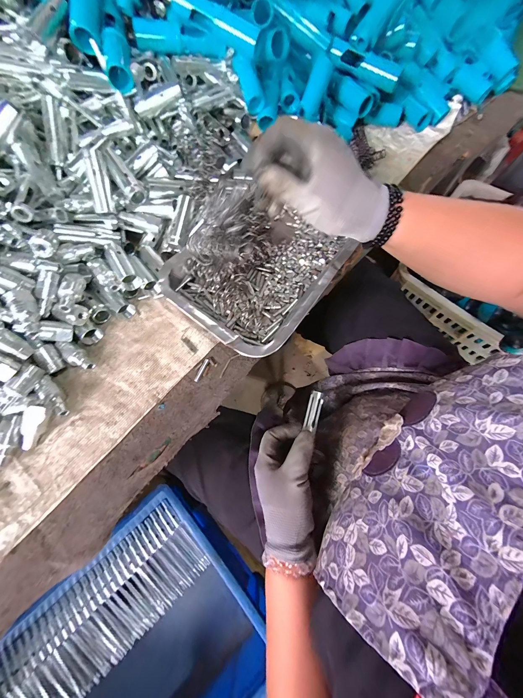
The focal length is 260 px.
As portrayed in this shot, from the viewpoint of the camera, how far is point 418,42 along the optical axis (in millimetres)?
413

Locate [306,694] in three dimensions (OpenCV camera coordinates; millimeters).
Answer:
(41, 316, 237)

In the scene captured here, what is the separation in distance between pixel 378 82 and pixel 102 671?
1010mm

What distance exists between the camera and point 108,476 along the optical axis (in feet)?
0.89

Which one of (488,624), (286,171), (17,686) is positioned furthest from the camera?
(17,686)

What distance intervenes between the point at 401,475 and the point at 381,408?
0.17m

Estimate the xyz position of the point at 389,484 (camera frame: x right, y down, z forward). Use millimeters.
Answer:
(103, 109, 209)

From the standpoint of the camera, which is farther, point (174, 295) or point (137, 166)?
point (137, 166)

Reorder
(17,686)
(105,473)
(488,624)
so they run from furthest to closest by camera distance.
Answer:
(17,686) → (105,473) → (488,624)

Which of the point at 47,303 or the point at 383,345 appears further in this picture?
the point at 383,345

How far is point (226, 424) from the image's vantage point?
15.95 inches

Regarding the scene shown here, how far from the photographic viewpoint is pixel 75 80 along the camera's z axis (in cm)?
32.6

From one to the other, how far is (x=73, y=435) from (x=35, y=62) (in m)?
0.46

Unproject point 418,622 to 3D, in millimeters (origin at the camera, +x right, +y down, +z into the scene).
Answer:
(90, 156, 148)

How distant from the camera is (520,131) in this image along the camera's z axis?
1.22 m

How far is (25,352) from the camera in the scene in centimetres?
28.5

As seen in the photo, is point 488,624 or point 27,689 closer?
point 488,624

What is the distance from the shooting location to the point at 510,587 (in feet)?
0.45

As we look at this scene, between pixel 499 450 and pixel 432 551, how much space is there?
0.266 feet

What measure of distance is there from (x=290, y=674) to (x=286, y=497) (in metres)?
0.15

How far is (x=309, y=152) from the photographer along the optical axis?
228mm

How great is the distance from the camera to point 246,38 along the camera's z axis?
0.34 m

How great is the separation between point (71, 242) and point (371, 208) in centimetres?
35.1
